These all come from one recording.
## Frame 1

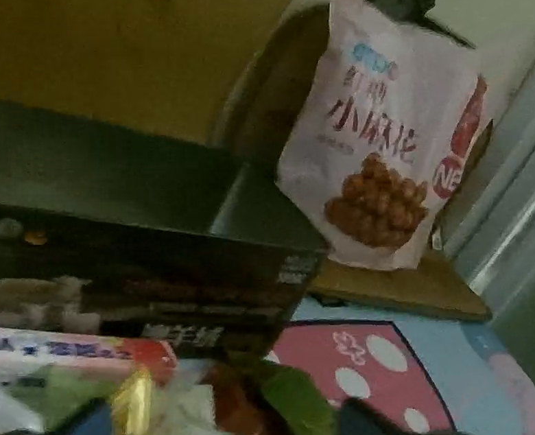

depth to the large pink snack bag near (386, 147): 18 inches
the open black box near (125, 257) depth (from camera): 9 inches
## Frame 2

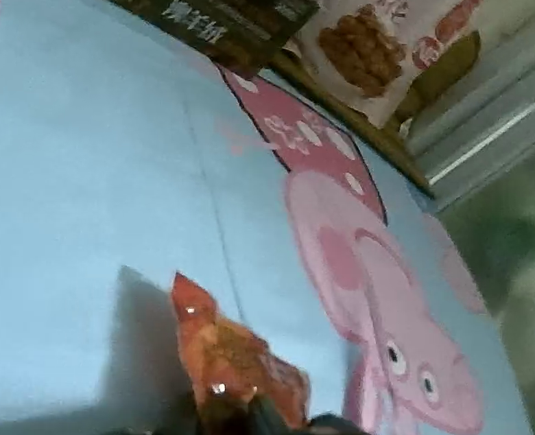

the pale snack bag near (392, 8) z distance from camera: 21 inches
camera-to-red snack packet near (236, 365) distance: 6 inches
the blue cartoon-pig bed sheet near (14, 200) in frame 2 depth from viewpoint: 6 inches
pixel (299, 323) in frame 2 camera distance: 9 inches
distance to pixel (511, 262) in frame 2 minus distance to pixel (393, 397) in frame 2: 16 inches
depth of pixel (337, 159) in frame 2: 17 inches
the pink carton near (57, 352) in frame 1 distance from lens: 8 inches
